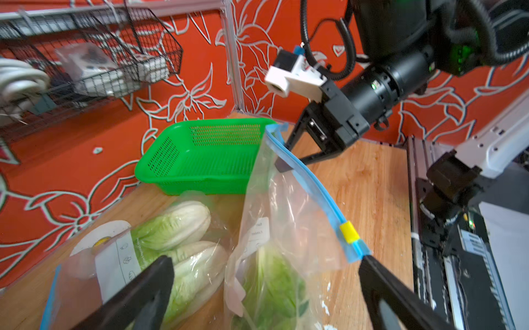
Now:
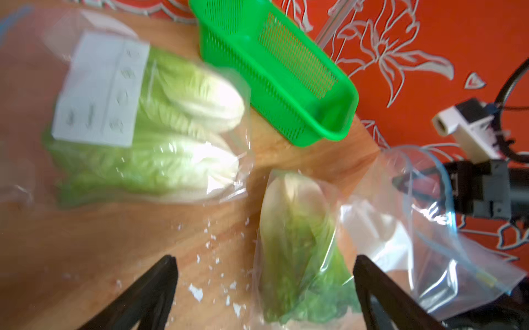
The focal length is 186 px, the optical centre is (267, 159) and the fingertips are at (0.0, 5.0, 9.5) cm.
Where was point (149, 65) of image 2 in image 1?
[135, 242]
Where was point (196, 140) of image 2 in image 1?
[185, 260]
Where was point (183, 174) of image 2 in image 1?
[190, 286]
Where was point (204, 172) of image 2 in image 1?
[201, 273]
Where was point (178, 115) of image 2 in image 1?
[167, 253]
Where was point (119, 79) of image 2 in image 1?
[124, 267]
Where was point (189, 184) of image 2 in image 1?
[197, 289]
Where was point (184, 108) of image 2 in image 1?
[169, 246]
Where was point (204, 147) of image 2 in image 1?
[191, 260]
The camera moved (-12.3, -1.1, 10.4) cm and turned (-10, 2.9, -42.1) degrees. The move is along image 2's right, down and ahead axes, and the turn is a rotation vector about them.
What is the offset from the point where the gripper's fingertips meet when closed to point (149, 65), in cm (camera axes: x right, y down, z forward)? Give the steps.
Match in image 1: (135, 242)
Lens distortion: small, but non-square pixels can throw off triangulation
Estimated depth ≈ 20.1 cm
Right of the camera ≈ -12.8 cm
Down from the camera ≈ -9.6 cm
From the fingertips = (right, down, depth) - fingertips = (-12.8, -9.6, 20.1) - (0.0, 5.0, 9.5) = (-12.8, -14.6, 10.6) cm
Between the fingers? no
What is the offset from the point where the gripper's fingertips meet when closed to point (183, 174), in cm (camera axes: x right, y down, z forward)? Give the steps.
Match in image 1: (190, 286)
Lens distortion: small, but non-square pixels can throw off triangulation
Estimated depth ≈ 19.7 cm
Right of the camera = (x - centre x) · depth / focal length = (183 - 267) · 19.7 / 186 = -8.9 cm
Down from the camera = (y - centre y) · depth / focal length = (174 - 159) · 19.7 / 186 = 1.6 cm
From the fingertips = (right, down, depth) - fingertips = (-8.9, 1.6, 19.7) - (0.0, 5.0, 9.5) = (-8.9, -3.4, 10.2) cm
Between the fingers? no
